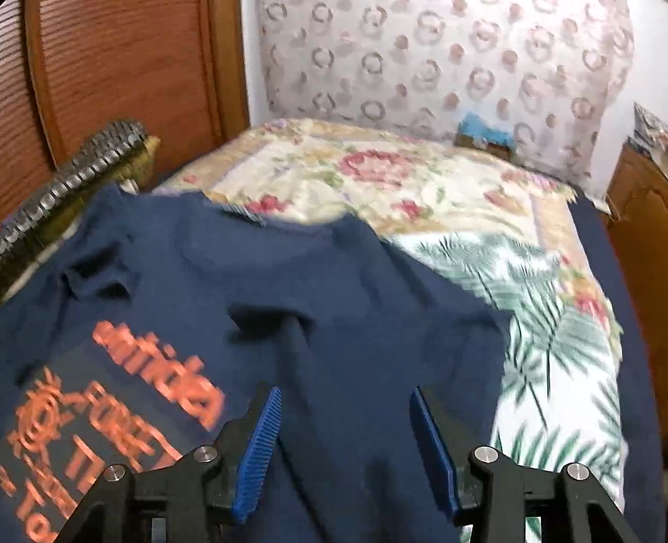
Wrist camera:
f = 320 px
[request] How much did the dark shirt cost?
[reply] Can't tell from the photo.
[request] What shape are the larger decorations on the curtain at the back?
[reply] They are round rings.
[request] What's the distance to the spot at pixel (x=264, y=334) from the camera position in m?
[reply] 0.195
[request] Work out how far the palm-leaf sheet near (x=547, y=373) is from the camera's viewpoint. In m, please.
[reply] 0.168
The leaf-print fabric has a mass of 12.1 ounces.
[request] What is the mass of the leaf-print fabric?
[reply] The leaf-print fabric has a mass of 12.1 ounces.
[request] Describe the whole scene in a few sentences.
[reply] A dark navy shirt with orange lettering lies spread out in front of two black gripper fingers with blue pads. Behind it are fabrics with flower and green leaf prints, and a pale curtain hangs at the back. Brown wooden furniture stands on both sides.
